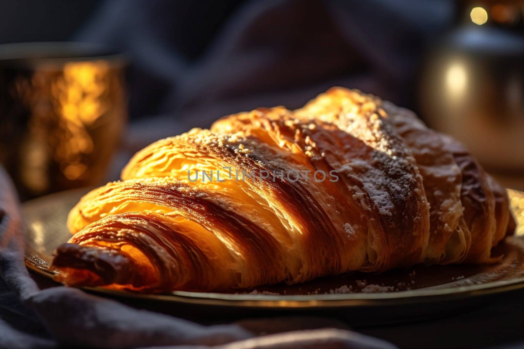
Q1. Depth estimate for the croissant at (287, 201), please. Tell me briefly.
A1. The camera is separated from the croissant at (287, 201) by 0.307 meters.

